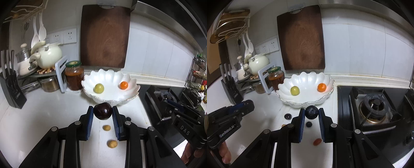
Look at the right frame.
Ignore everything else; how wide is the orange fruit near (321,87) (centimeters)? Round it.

~5 cm

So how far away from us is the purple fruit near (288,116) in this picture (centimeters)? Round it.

~28 cm

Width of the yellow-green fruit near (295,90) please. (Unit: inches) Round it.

~2 in

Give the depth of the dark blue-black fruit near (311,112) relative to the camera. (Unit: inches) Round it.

~4 in

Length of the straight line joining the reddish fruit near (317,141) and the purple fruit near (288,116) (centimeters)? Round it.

~15 cm

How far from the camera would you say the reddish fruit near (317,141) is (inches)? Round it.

~8 in

